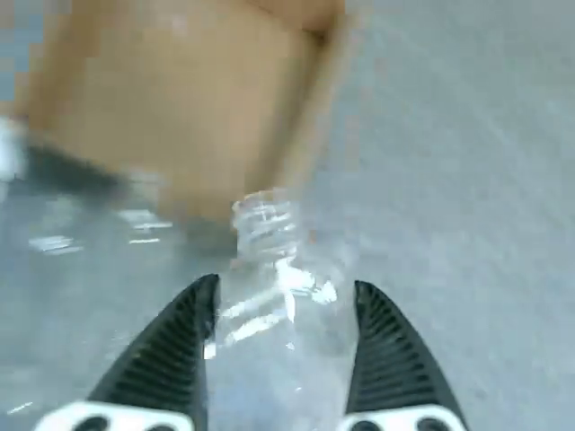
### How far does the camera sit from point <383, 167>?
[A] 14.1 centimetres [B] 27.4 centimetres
[B]

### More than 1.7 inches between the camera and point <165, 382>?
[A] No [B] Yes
[B]

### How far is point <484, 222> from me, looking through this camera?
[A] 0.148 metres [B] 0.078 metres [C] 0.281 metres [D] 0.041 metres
[C]

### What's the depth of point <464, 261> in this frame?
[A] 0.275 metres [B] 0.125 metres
[A]

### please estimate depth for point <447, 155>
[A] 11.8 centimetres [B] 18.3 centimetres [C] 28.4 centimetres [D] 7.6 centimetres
[C]

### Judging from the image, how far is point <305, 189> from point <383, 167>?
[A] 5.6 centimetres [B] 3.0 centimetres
[A]

